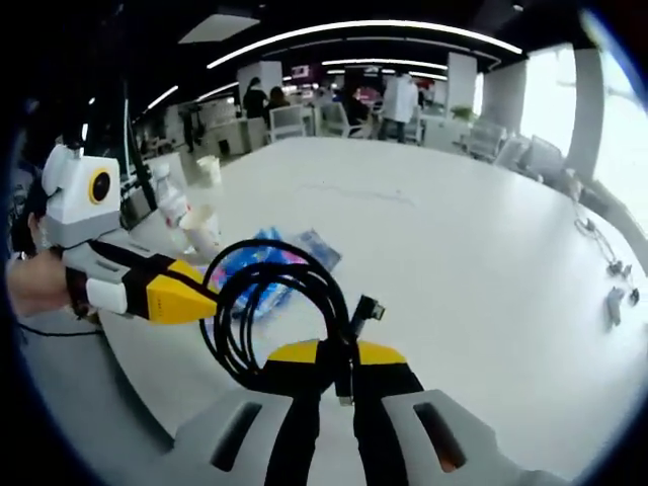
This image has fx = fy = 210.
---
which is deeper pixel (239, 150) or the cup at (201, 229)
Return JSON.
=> {"answer": "pixel (239, 150)"}
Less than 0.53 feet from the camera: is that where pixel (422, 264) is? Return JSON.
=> {"answer": false}
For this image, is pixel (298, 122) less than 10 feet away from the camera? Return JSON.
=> {"answer": true}
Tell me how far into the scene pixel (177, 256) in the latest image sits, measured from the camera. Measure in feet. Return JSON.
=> {"answer_ft": 1.1}
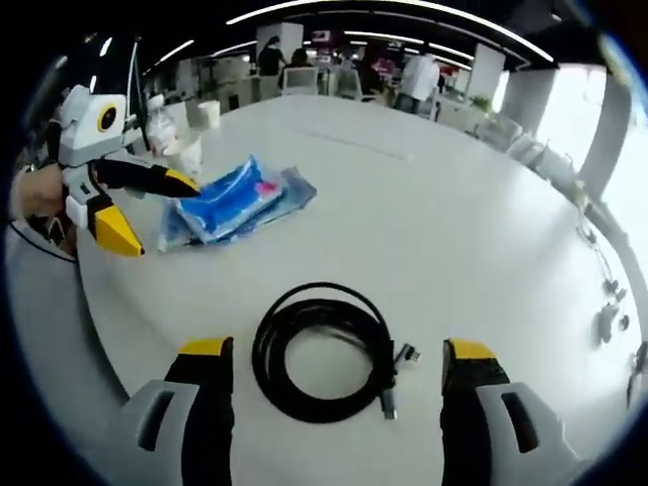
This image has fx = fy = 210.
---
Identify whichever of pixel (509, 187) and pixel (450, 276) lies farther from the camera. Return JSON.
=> {"answer": "pixel (509, 187)"}
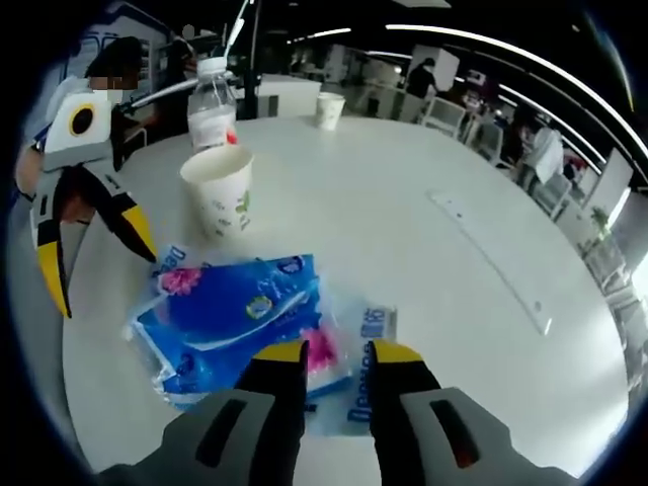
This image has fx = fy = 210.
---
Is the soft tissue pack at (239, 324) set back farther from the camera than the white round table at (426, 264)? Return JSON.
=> {"answer": false}
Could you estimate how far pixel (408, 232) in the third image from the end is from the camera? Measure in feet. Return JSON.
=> {"answer_ft": 1.2}
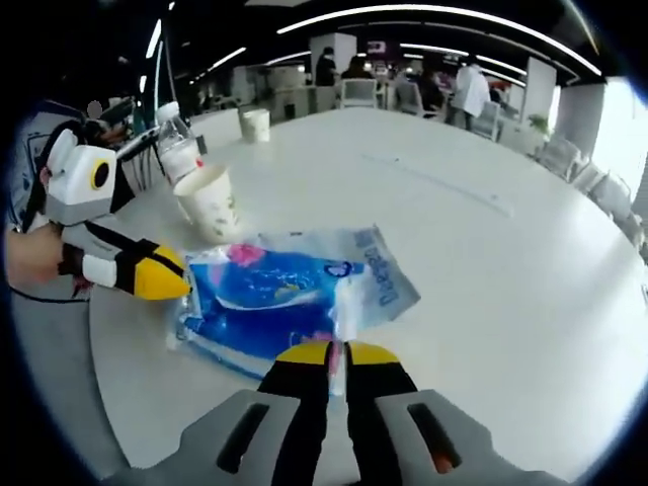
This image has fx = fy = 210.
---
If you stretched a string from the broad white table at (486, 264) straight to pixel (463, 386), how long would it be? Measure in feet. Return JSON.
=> {"answer_ft": 0.5}
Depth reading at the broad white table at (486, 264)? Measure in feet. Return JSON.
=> {"answer_ft": 0.6}
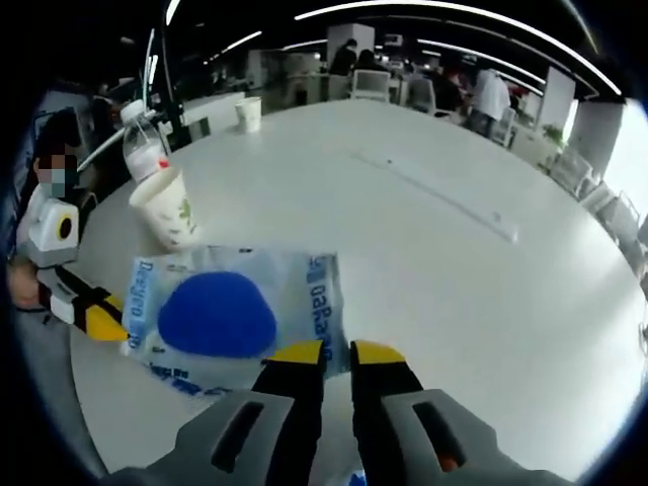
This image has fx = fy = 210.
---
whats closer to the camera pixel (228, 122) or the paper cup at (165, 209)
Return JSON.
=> {"answer": "paper cup at (165, 209)"}
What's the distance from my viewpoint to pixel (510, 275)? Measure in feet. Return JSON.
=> {"answer_ft": 0.6}
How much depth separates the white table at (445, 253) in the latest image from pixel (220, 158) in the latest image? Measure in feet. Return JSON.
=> {"answer_ft": 0.5}
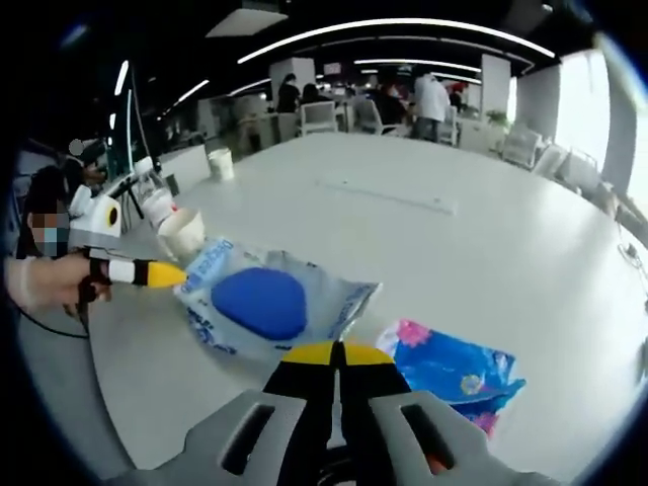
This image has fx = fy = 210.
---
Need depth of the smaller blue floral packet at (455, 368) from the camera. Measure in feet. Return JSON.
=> {"answer_ft": 0.4}
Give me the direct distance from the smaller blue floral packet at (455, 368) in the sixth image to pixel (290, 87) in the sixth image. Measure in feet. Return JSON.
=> {"answer_ft": 12.0}
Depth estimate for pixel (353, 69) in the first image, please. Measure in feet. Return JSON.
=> {"answer_ft": 7.9}
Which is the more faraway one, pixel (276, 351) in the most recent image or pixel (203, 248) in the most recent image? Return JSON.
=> {"answer": "pixel (203, 248) in the most recent image"}
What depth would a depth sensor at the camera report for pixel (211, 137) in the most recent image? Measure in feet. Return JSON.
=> {"answer_ft": 12.2}
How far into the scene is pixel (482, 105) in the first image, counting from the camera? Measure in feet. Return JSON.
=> {"answer_ft": 11.1}
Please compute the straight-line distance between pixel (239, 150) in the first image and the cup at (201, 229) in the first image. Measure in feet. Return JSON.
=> {"answer_ft": 13.3}
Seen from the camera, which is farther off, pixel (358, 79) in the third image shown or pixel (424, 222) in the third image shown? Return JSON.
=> {"answer": "pixel (358, 79) in the third image shown"}
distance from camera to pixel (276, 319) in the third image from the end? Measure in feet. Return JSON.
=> {"answer_ft": 0.5}
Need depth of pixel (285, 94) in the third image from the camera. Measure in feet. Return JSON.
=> {"answer_ft": 4.8}
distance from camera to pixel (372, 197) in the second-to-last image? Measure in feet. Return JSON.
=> {"answer_ft": 0.9}
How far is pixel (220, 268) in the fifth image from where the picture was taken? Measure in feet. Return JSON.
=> {"answer_ft": 0.6}
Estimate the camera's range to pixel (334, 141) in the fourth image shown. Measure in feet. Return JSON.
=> {"answer_ft": 1.6}
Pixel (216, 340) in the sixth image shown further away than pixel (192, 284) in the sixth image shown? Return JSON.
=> {"answer": false}
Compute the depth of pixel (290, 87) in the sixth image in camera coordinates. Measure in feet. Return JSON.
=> {"answer_ft": 8.5}
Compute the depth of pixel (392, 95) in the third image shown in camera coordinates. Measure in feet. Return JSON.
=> {"answer_ft": 9.7}
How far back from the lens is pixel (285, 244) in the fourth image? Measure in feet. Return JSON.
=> {"answer_ft": 0.7}
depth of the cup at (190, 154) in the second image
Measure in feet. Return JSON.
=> {"answer_ft": 0.8}
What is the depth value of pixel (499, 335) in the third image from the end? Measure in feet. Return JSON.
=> {"answer_ft": 0.4}
